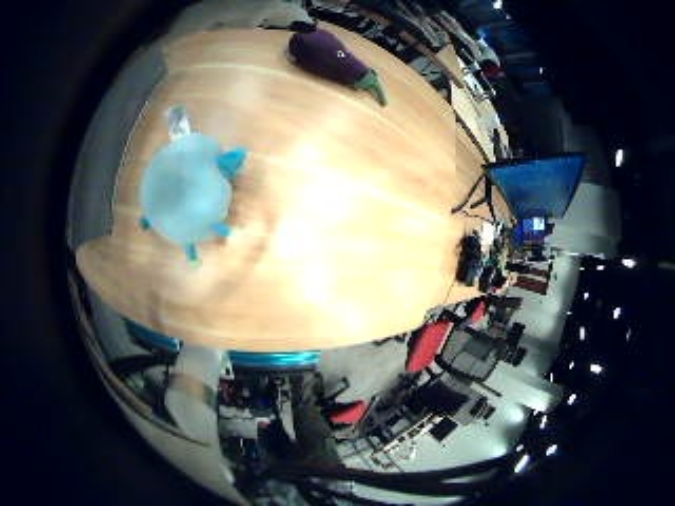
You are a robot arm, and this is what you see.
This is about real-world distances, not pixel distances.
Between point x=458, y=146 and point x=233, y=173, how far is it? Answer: Roughly 690 mm.
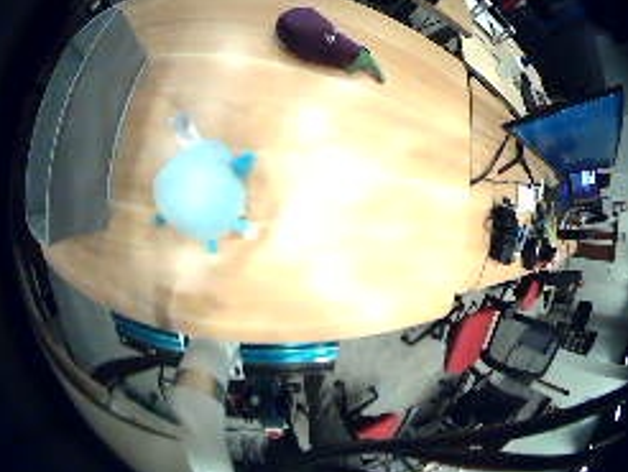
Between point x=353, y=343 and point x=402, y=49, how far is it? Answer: Roughly 1493 mm.
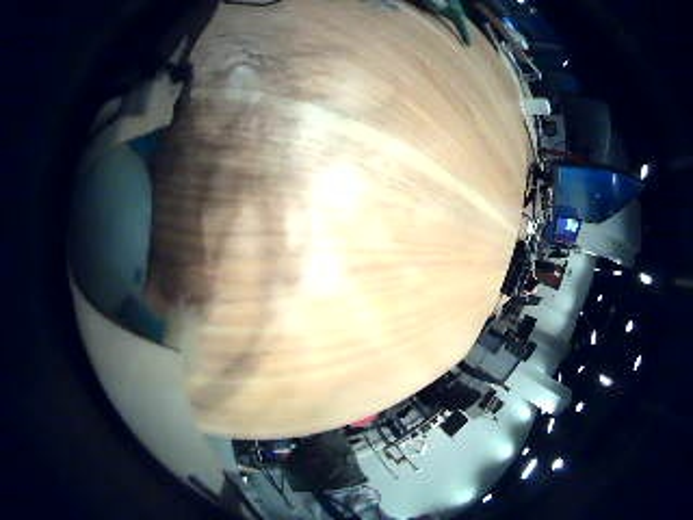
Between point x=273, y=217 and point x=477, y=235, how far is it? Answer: Roughly 177 mm.
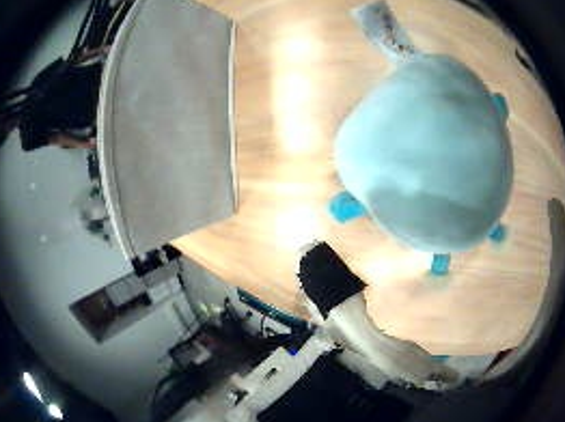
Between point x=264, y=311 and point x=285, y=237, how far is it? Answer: Roughly 325 mm.
